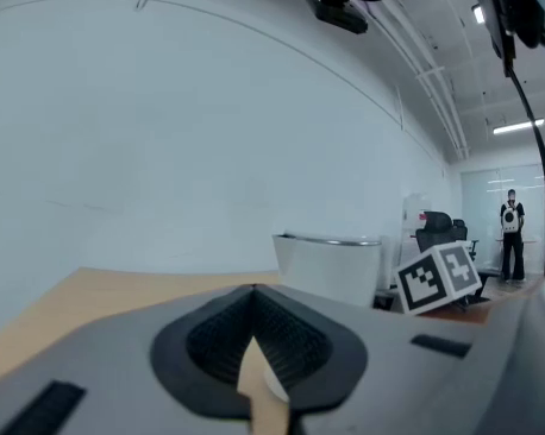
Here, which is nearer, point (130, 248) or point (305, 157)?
point (130, 248)

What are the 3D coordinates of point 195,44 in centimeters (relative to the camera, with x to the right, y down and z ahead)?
(-32.4, -77.1, 54.5)

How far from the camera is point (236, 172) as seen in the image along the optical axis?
0.696 meters

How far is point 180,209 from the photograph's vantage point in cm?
59.5

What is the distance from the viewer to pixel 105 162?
441 mm

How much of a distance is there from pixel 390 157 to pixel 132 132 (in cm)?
179.6

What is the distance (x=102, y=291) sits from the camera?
0.388 meters

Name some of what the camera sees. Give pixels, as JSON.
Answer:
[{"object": "kettle", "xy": [327, 265]}]

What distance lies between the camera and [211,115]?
2.039 ft

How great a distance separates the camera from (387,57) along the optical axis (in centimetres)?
156.7

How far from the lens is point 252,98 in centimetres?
70.9

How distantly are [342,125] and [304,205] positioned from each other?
0.611 meters

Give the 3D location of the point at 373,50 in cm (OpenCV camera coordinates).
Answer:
(115.9, -177.0, 137.0)

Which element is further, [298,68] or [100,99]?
[298,68]

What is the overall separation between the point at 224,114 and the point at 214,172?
10.03 inches

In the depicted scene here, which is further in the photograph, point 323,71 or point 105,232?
point 323,71

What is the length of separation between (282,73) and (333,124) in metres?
0.425

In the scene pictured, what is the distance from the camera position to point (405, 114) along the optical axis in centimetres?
165.4
